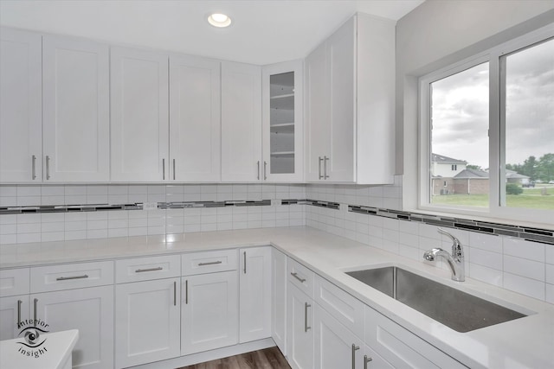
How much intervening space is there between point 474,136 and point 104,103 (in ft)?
7.66

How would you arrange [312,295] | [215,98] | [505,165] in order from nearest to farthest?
[505,165]
[312,295]
[215,98]

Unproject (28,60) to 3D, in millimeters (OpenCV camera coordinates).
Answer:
(-1603, -806, 1902)

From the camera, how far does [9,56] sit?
6.12 feet

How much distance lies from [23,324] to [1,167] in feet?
3.18

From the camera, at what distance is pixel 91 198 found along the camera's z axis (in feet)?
7.63

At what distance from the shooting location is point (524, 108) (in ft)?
4.37

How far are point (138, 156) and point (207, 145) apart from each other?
0.50 meters

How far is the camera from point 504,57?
4.61ft

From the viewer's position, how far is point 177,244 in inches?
83.9

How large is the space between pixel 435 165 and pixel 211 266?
5.36ft

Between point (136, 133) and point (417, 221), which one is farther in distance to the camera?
point (136, 133)

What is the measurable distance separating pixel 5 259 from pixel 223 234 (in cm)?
138

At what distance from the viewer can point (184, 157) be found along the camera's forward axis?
2.26 meters

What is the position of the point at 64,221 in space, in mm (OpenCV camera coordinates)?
(-1629, 285, 2256)

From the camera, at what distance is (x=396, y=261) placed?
1687 millimetres

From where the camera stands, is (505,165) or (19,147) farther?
(19,147)

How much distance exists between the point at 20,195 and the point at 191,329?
5.22 ft

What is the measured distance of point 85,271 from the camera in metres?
1.83

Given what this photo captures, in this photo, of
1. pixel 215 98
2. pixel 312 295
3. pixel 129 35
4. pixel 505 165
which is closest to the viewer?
pixel 505 165

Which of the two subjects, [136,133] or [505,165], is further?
[136,133]

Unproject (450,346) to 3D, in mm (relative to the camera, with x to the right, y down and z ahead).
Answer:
(507, 473, 859)

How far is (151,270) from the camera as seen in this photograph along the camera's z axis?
1.96 metres
